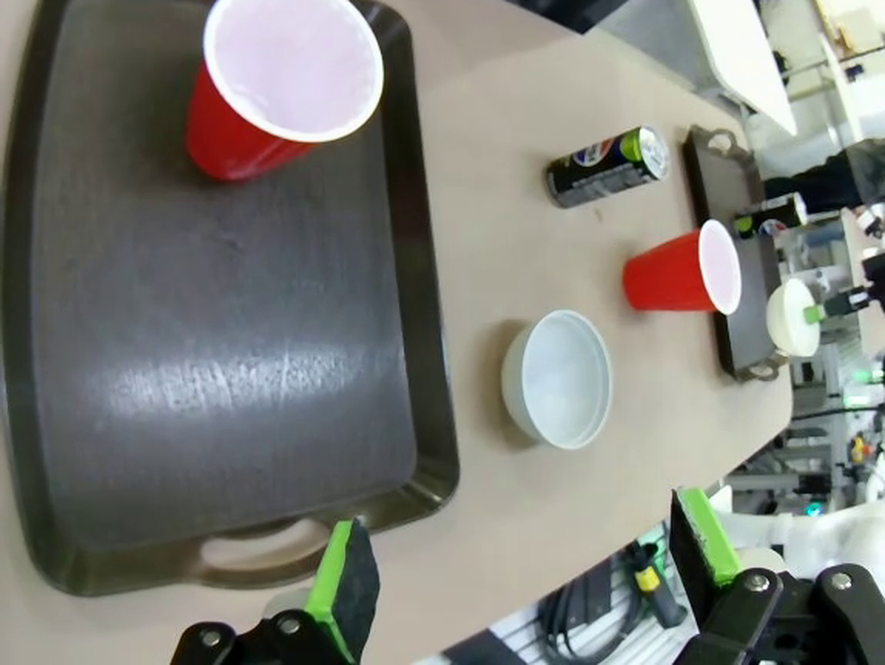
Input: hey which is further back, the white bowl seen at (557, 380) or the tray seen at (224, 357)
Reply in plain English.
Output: Looking at the white bowl seen at (557, 380) and the tray seen at (224, 357), the one further back is the white bowl.
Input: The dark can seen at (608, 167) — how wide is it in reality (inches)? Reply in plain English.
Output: The dark can seen at (608, 167) is approximately 1.8 in in width.
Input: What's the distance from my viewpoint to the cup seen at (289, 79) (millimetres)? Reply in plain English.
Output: The estimated depth of the cup seen at (289, 79) from the camera is 297 mm.
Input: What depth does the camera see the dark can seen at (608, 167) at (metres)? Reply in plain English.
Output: From the viewpoint of this photo, the dark can seen at (608, 167) is 0.481 m away.
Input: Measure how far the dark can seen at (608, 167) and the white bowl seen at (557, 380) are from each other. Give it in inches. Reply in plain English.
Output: The distance of the dark can seen at (608, 167) from the white bowl seen at (557, 380) is about 7.6 in.
